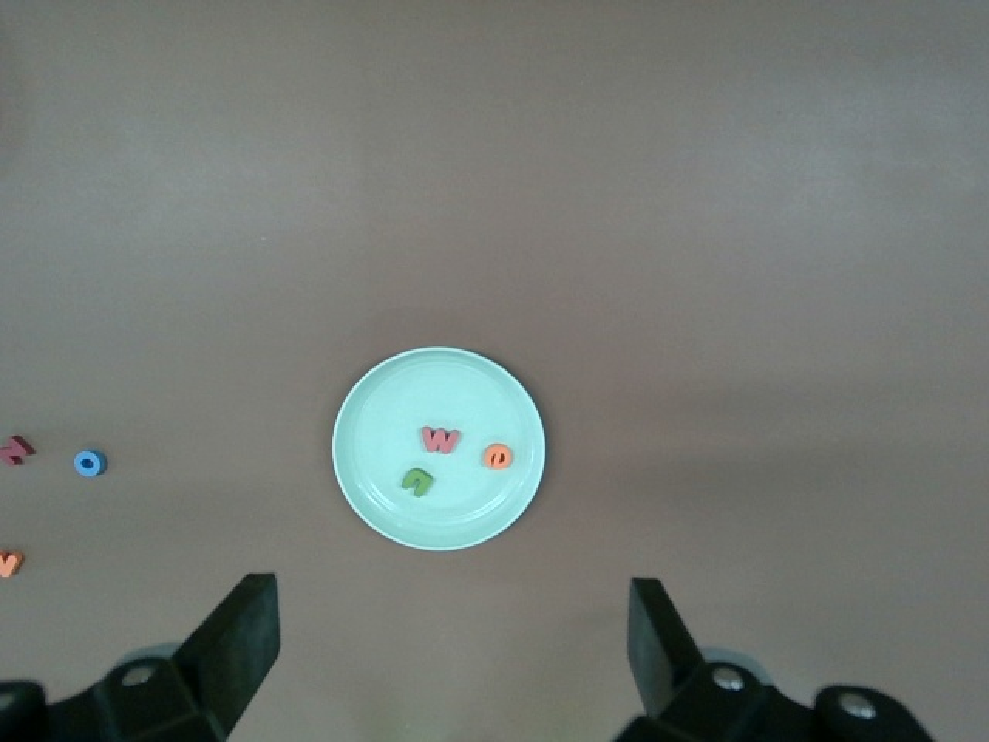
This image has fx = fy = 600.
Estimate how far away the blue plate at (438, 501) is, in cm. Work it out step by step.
Physical size: about 19.8 cm
Edges: (333, 449), (544, 449)
Size in the image = 544 - 333 = 211 px
Depth = focal length * physical size / size in the image = 600 * 19.8 / 211 = 56.3 cm
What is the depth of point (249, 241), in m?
0.545
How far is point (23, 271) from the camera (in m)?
0.547
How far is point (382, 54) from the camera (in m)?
0.517
